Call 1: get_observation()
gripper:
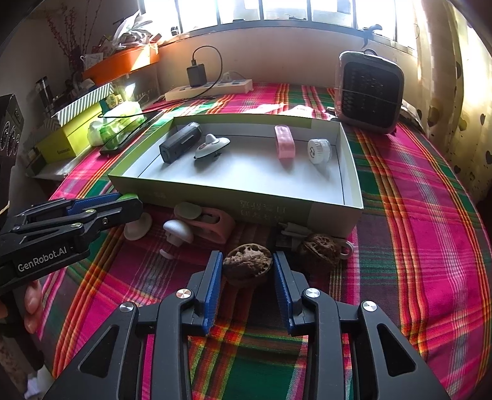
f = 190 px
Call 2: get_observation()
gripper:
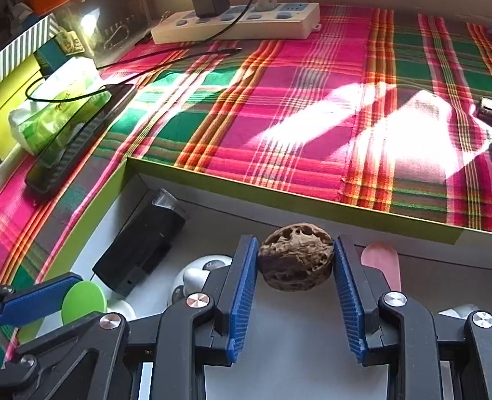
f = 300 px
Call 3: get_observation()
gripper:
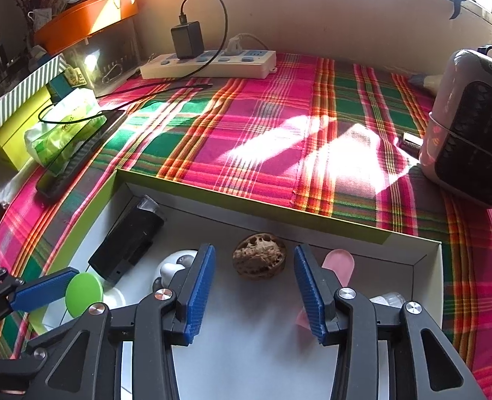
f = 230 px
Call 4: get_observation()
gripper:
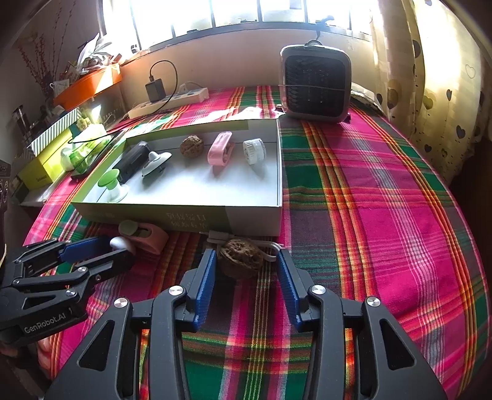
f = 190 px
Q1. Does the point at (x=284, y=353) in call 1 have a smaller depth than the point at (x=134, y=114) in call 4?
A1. yes

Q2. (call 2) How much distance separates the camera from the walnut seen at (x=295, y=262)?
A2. approximately 110 mm

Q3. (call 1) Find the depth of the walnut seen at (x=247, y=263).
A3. approximately 107 mm

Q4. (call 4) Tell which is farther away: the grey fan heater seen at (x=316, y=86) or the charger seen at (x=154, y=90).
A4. the charger

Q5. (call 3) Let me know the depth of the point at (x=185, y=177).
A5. approximately 199 mm

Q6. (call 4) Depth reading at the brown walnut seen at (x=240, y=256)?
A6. approximately 114 mm

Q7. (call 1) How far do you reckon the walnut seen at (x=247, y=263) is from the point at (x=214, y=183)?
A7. approximately 109 mm

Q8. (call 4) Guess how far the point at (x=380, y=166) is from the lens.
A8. approximately 192 mm

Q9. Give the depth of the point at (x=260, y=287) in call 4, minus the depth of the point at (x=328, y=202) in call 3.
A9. -48 mm

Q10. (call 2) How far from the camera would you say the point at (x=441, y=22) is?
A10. approximately 287 mm

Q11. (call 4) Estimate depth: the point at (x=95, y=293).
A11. approximately 121 mm

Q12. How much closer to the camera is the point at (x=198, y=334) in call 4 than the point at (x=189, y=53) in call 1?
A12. 392 mm

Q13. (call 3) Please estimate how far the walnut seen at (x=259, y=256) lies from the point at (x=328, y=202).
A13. approximately 79 mm

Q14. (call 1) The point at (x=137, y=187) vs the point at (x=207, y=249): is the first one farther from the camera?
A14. yes

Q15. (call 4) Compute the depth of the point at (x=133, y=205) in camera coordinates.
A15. approximately 136 mm

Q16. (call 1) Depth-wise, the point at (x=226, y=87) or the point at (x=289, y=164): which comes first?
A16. the point at (x=289, y=164)

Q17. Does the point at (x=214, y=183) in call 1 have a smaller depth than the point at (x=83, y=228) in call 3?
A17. no

